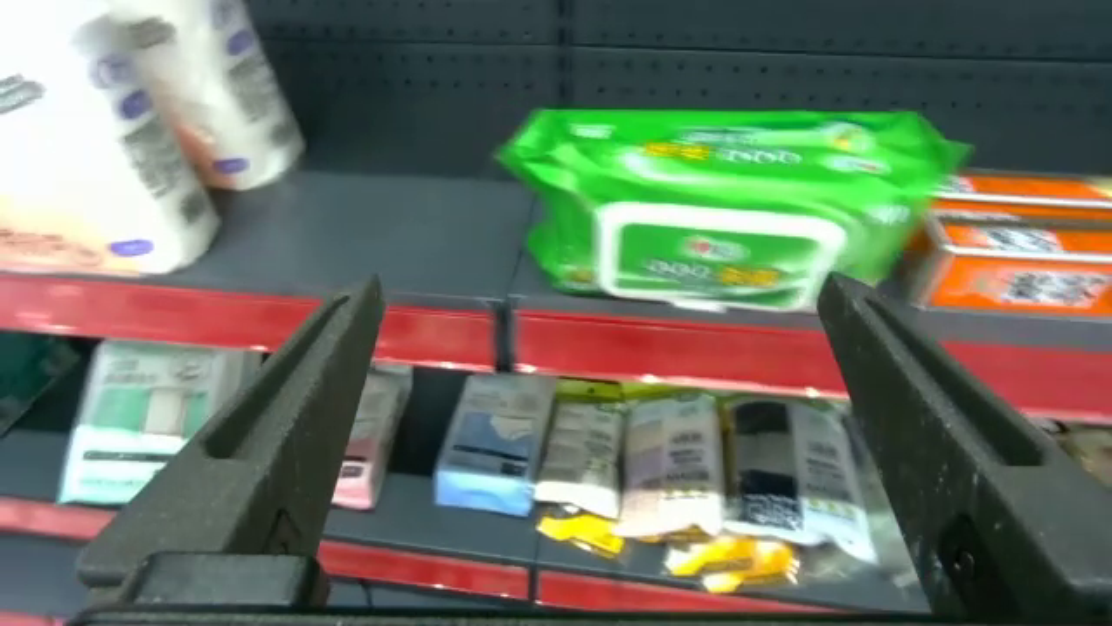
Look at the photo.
Question: When the green wipes pack is moved to the orange box @ x=1010, y=258, does it go right or left in the photo?
Answer: right

Question: Does the green wipes pack span less than 20 centimetres in width?
Answer: Yes.

